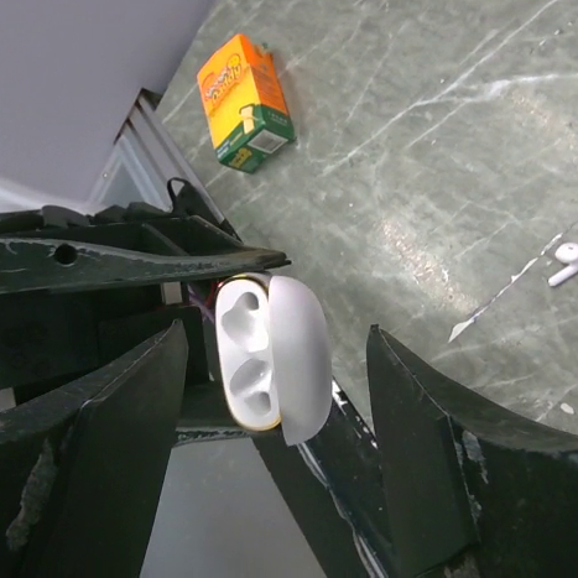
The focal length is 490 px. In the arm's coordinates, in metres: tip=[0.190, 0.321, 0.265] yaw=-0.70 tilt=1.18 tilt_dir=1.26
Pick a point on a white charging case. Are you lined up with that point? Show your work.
White charging case: pixel (271, 324)
Going straight down, the gripper lands at: (285, 339)
Gap right in the image ≈ -0.003 m
Gap up in the image ≈ 0.004 m
Image right, in the arm's axes = (cos(yaw), sin(yaw)) = (cos(-0.70), sin(-0.70)) = (0.765, -0.644)
Image up, in the arm's axes = (-sin(yaw), cos(yaw)) = (0.644, 0.765)
Move = gap right × image right + gap up × image up = -0.003 × (0.765, -0.644) + 0.004 × (0.644, 0.765) = (0.000, 0.005) m
New position = tip + move = (0.190, 0.321) + (0.000, 0.005) = (0.190, 0.326) m
Length of the move = √(0.000² + 0.005²) = 0.005 m
Lined up (within 0.02 m)? 0.005 < 0.02, so yes
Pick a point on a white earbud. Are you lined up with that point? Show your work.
White earbud: pixel (571, 253)
Going straight down, the gripper lands at: (285, 339)
Gap right in the image ≈ 0.032 m
Gap up in the image ≈ 0.060 m
Image right, in the arm's axes = (cos(yaw), sin(yaw)) = (cos(-0.70), sin(-0.70)) = (0.765, -0.644)
Image up, in the arm's axes = (-sin(yaw), cos(yaw)) = (0.644, 0.765)
Move = gap right × image right + gap up × image up = 0.032 × (0.765, -0.644) + 0.060 × (0.644, 0.765) = (0.063, 0.025) m
New position = tip + move = (0.190, 0.321) + (0.063, 0.025) = (0.253, 0.346) m
Length of the move = √(0.063² + 0.025²) = 0.068 m
Lined up (within 0.02 m)? 0.068 ≥ 0.02, so no
